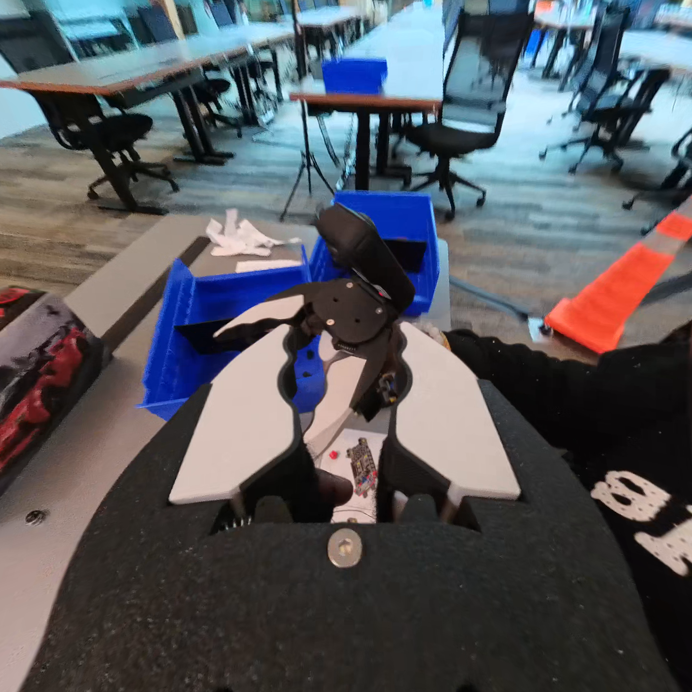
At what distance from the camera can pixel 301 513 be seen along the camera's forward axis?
25.9 cm

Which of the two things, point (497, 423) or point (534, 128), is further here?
point (534, 128)

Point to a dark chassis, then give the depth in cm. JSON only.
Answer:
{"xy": [361, 468], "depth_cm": 36.7}

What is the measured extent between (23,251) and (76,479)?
2.53m

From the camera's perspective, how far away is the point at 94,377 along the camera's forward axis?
0.45 metres

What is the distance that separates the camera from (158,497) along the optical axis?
6.2cm

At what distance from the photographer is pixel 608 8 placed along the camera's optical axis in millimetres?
2328

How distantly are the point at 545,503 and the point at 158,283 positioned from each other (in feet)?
2.38

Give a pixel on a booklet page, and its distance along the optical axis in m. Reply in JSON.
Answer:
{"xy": [359, 442], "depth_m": 0.390}

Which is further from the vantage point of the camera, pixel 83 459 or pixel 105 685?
pixel 83 459

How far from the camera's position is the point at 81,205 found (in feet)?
7.68

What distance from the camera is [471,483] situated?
6.3 cm

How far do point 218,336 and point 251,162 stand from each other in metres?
3.33

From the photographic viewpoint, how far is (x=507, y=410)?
8.1cm

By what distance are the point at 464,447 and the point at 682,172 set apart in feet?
12.56

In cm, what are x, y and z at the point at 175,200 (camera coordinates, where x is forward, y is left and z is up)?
(238.2, 140.0, 119.6)

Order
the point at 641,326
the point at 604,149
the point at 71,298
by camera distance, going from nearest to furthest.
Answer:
the point at 71,298 → the point at 641,326 → the point at 604,149

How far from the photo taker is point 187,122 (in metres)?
2.68

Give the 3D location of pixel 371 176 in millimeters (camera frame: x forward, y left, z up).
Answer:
(2684, -238, 1564)
